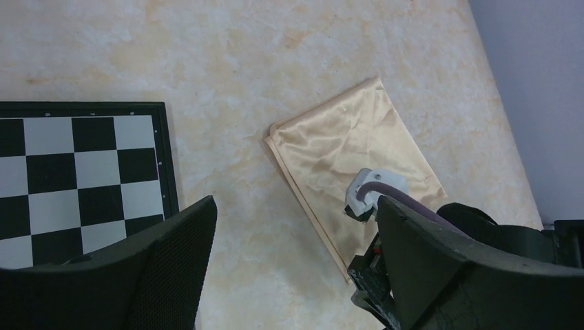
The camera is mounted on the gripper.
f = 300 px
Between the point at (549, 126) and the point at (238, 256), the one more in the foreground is the point at (238, 256).
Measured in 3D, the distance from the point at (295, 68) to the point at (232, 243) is 268 mm.
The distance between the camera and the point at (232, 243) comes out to 353 mm.
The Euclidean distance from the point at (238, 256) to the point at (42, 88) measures 272 mm.
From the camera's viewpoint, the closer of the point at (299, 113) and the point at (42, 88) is the point at (42, 88).
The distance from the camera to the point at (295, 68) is 449 mm.
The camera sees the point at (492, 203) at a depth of 605 mm.
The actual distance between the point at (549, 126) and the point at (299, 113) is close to 635 mm.
